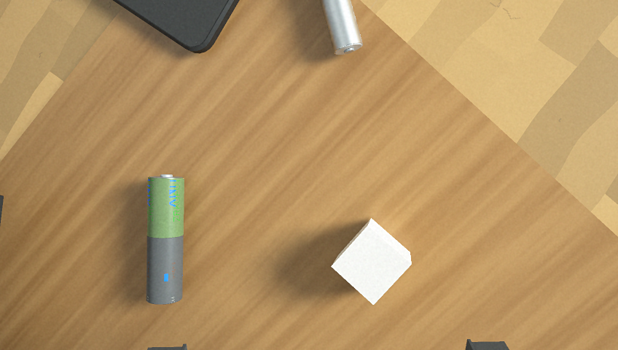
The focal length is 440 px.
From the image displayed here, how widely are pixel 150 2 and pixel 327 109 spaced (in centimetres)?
10.9

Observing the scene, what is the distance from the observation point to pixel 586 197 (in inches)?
7.83

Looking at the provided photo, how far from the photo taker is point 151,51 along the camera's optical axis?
0.783 ft

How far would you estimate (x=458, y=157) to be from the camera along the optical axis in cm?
20.8

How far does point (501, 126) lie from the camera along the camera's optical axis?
0.205m

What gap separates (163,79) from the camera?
0.780 ft

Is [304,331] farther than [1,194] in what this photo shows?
No

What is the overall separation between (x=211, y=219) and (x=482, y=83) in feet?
0.500

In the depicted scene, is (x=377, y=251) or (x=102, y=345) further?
(x=102, y=345)

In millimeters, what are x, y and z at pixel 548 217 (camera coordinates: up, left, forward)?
(-20, -110, 201)

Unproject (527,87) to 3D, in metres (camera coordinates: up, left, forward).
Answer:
(0.041, -0.101, 0.202)

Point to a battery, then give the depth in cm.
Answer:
(165, 239), 22.2 cm

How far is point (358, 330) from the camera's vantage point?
0.221 meters

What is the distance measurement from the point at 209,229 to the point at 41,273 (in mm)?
111

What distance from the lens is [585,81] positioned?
19.7 centimetres

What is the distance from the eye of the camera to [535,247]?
0.203 m

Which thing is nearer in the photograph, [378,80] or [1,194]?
[378,80]

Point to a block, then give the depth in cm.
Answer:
(372, 261), 19.3 cm

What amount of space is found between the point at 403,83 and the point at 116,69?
157 millimetres
